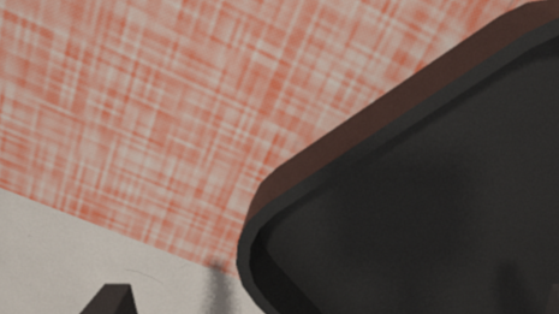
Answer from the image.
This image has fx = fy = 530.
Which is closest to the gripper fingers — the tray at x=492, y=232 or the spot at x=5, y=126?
The tray.

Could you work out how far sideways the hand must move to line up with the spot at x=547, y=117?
Right: 5.9 cm.

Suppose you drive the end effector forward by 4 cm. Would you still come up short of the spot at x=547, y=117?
Yes.

